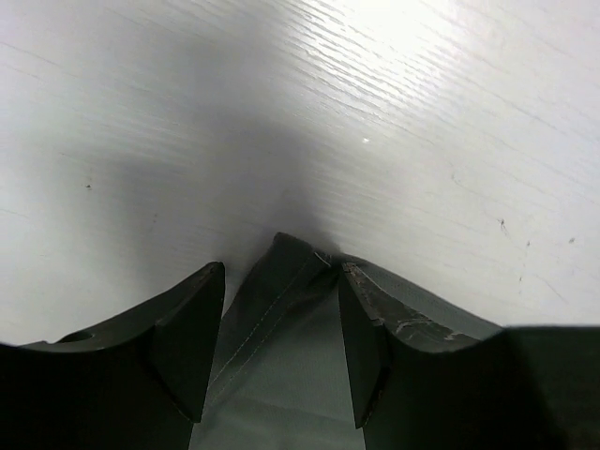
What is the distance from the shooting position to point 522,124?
133 millimetres

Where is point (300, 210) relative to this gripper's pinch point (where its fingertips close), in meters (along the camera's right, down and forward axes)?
(0.008, -0.024, -0.008)

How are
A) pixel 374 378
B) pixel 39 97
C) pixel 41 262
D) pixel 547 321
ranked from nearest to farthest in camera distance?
1. pixel 374 378
2. pixel 39 97
3. pixel 41 262
4. pixel 547 321

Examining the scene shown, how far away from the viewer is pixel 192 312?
104 mm

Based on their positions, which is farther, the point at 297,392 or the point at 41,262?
the point at 297,392

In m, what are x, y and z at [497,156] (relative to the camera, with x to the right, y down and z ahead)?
(0.078, -0.028, 0.139)

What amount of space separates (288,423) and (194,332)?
12.0 centimetres

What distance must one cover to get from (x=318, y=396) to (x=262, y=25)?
16.7cm

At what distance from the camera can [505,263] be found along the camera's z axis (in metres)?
0.163

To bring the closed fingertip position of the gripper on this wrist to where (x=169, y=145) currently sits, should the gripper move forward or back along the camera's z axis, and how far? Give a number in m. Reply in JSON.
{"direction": "back", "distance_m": 0.024}

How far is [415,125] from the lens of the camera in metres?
0.130

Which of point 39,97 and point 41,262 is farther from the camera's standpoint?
point 41,262

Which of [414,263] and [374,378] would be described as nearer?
[374,378]

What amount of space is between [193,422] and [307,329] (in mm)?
72

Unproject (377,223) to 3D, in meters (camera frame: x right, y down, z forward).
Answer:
(0.034, -0.002, 0.147)

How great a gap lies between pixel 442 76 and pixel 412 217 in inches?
2.07

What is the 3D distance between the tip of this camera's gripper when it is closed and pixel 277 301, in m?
0.016

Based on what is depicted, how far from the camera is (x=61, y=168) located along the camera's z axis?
12.5 centimetres

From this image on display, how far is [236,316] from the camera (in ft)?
0.527

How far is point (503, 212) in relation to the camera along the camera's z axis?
0.150 meters

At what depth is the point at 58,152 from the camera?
0.403ft

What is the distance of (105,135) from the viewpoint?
12.2 centimetres

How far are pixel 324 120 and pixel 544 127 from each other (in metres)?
0.083

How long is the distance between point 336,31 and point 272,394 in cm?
16.3

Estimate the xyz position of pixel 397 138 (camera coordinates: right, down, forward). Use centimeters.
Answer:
(3.7, -3.2, 13.2)

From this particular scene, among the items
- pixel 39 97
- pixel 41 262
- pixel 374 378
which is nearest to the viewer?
pixel 374 378

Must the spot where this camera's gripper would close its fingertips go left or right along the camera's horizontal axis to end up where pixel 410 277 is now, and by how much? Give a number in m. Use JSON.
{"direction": "right", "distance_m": 0.057}
